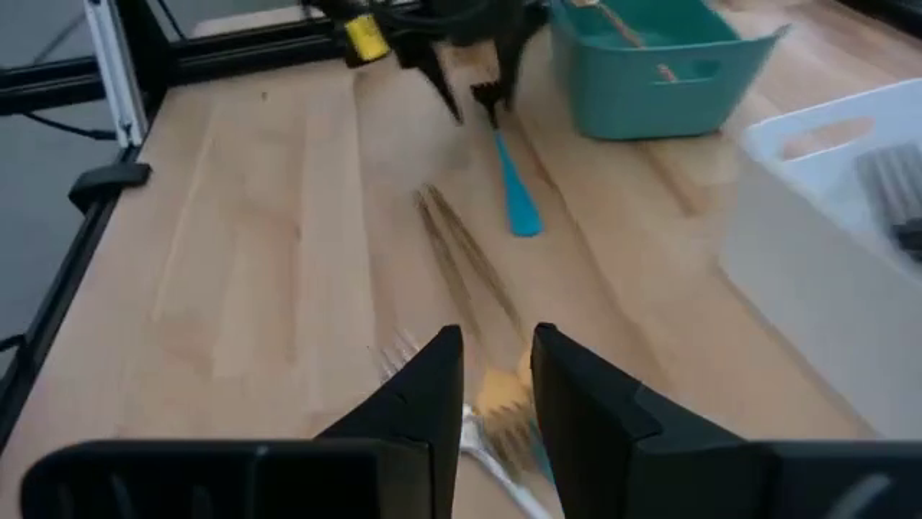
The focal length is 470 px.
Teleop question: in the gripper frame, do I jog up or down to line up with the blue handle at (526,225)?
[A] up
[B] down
B
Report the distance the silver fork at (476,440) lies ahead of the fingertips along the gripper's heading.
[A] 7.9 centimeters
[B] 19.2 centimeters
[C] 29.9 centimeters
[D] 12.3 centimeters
A
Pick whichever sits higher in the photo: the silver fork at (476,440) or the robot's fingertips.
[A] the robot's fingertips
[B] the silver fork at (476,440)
A
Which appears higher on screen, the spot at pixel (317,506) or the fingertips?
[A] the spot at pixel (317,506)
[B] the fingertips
B
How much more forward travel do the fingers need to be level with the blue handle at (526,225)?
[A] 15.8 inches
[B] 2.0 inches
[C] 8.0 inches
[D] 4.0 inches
C
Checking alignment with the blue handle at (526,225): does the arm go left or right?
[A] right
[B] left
A
